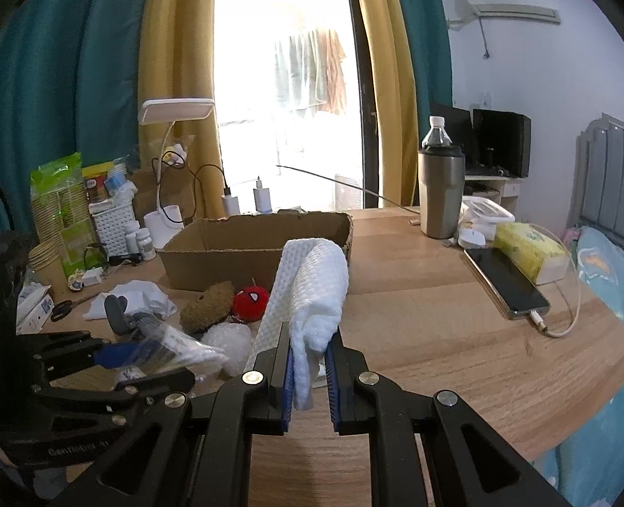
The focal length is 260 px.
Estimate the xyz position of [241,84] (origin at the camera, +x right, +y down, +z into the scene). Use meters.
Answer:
(-0.533, -1.298, 1.601)

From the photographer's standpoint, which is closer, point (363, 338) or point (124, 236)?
point (363, 338)

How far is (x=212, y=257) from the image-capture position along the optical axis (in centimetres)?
29.4

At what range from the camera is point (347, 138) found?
1.718m

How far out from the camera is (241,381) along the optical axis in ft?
0.237

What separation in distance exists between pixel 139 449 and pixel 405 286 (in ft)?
1.041

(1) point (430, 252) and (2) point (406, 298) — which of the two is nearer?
(2) point (406, 298)

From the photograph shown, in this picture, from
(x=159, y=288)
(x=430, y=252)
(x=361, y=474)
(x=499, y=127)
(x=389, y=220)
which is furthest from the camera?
(x=499, y=127)

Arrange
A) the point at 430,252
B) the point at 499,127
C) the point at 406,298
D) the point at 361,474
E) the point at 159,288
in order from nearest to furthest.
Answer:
the point at 361,474 → the point at 406,298 → the point at 159,288 → the point at 430,252 → the point at 499,127

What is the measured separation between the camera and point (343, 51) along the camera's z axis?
1401 millimetres

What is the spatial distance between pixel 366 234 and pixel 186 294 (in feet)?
1.066

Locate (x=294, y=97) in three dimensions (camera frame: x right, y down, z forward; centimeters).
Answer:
(-12.4, -112.0, 159.9)

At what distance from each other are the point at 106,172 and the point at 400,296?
597 mm

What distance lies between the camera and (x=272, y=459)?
13.5cm

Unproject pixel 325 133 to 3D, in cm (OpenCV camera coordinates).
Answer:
(10.2, -87.4, 172.8)

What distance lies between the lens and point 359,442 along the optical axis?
0.469 feet

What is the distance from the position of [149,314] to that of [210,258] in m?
0.104

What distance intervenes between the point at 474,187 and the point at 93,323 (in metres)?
1.686

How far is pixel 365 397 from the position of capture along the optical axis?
0.069 meters

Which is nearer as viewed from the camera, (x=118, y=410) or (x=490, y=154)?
(x=118, y=410)

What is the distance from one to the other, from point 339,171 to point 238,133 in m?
0.876

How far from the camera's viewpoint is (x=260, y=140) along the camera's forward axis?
188.0 cm

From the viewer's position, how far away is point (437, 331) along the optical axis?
23.3 cm
